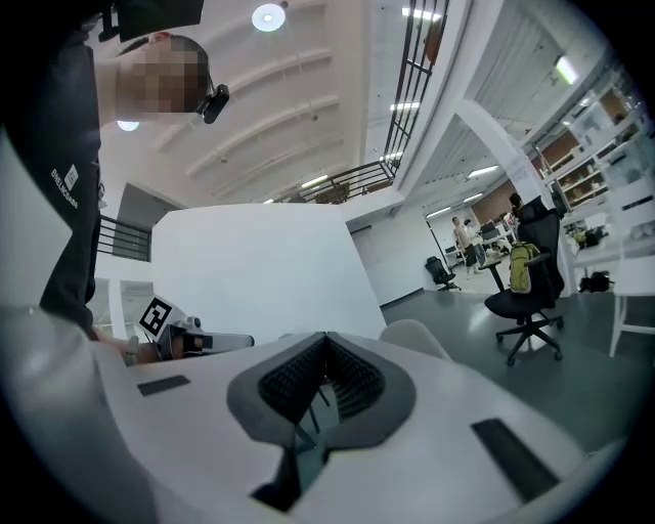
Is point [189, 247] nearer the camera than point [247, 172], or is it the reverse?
I'd say point [189, 247].
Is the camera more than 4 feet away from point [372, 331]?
Yes
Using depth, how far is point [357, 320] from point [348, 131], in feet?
Around 19.0 feet, point to point.
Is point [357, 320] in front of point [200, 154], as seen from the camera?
Yes
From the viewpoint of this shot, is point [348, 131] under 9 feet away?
No
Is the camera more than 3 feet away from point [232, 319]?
Yes
